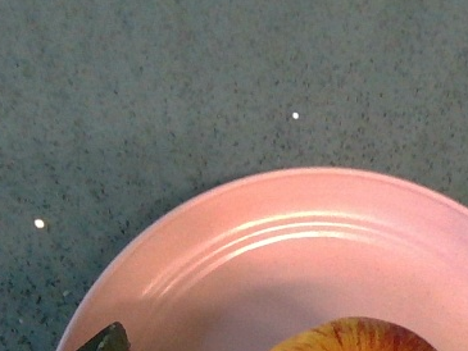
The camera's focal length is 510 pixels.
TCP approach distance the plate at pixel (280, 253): 10.5 cm
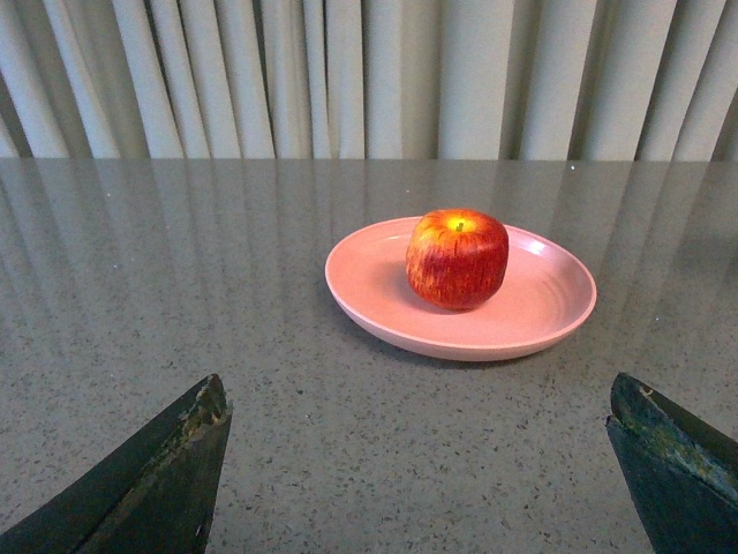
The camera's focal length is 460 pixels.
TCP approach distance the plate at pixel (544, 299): 21.3 cm
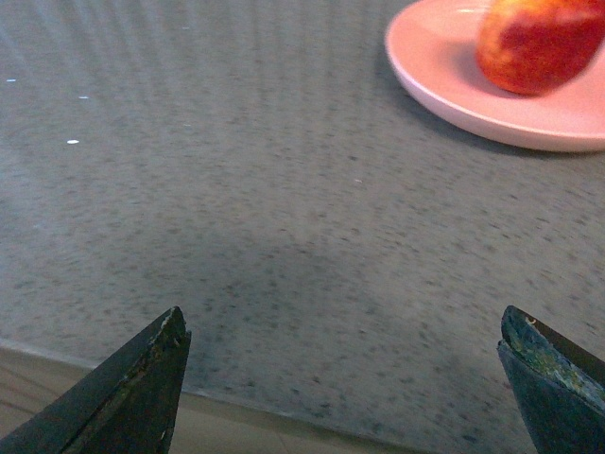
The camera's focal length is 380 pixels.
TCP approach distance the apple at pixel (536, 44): 15.0 cm
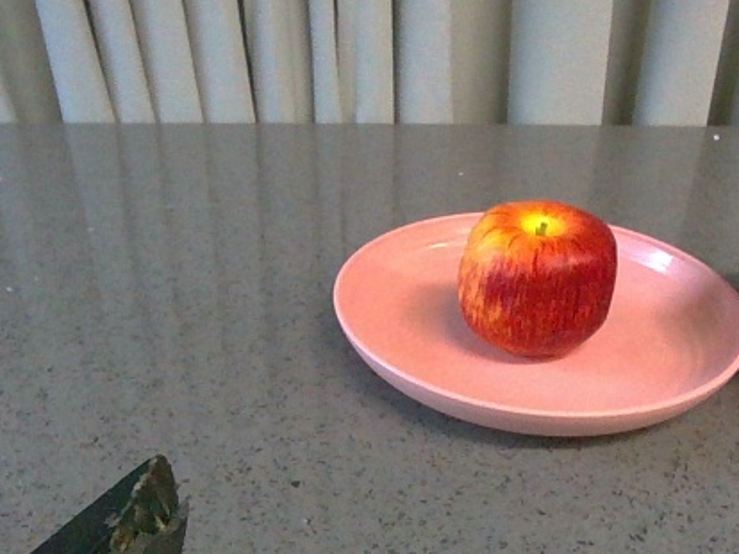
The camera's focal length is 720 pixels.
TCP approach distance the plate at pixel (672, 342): 21.3 cm
